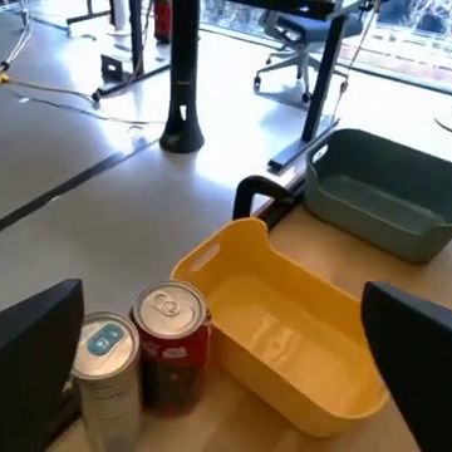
Please report the distance between the lens and the silver soda can @ 103,364. In cm, please.
Answer: approximately 25.7cm
side-to-side offset of the yellow tray @ 289,329 from fingertips
In cm, please.
Answer: 11.2cm right
For alignment with the red soda can @ 172,342, what lateral step should the arm take? In cm, please.
Answer: 1.1cm left
